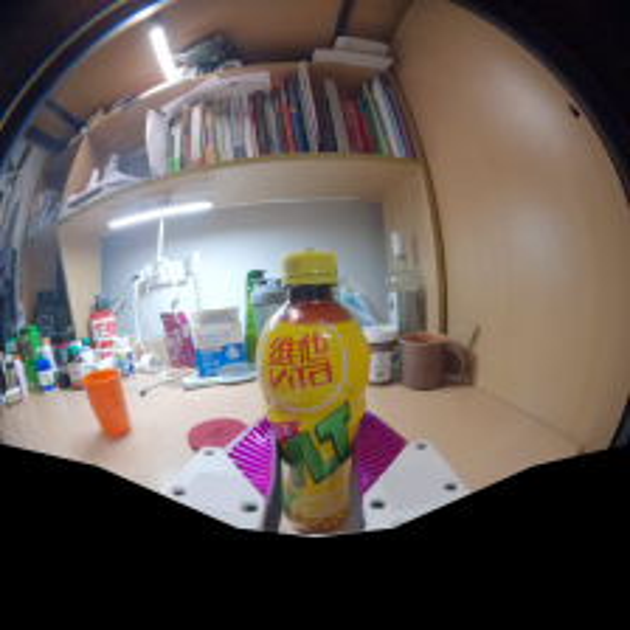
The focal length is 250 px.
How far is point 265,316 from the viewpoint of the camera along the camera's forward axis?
50.6cm

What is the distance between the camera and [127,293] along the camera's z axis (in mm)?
717

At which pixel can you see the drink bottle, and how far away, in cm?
(310, 395), 9.4 cm

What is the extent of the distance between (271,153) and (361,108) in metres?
0.293

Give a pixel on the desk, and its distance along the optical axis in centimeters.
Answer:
(479, 423), 26.1 centimeters

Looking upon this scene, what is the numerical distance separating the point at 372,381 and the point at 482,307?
253 millimetres

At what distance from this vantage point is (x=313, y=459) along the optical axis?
0.324 ft

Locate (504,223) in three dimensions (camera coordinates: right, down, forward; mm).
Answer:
(299, -143, 281)

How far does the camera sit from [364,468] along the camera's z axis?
81mm

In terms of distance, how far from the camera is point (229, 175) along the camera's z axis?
0.442m

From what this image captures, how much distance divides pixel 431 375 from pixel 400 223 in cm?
41.2

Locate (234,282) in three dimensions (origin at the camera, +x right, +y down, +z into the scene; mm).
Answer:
(-271, -103, 781)

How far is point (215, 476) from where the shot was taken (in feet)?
0.233

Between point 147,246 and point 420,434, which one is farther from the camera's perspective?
point 147,246

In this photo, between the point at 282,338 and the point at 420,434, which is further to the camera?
the point at 420,434

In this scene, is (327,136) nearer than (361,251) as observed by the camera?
Yes

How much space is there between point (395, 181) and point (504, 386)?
0.534m

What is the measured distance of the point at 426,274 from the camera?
51.9cm

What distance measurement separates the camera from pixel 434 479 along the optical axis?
65 millimetres
